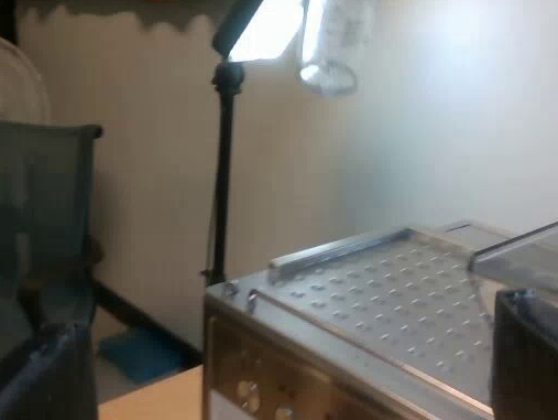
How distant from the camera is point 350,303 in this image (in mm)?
405

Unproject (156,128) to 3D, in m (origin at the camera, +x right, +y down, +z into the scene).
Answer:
(-0.372, -0.248, 2.049)

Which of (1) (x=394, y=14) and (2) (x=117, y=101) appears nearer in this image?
(1) (x=394, y=14)

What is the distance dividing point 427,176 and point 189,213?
0.863m

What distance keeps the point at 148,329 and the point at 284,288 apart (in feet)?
6.853

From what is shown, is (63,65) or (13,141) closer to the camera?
(13,141)

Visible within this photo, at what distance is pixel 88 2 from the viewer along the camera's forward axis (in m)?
2.257

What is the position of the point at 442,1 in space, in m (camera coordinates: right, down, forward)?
(0.310, -0.394, 1.272)

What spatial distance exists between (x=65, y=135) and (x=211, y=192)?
0.533 metres

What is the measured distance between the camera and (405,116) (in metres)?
1.355

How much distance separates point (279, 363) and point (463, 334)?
104mm

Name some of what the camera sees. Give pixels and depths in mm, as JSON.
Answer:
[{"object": "light stand", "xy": [221, 169], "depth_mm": 1413}, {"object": "espresso machine", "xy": [386, 301], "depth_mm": 411}]

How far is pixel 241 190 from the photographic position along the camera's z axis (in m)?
1.741

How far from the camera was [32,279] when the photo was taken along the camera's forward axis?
1.369 metres

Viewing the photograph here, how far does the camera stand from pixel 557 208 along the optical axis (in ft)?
3.793

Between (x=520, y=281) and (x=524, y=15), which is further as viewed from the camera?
(x=524, y=15)

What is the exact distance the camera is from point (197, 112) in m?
1.896

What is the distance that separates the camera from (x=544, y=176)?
1165 mm
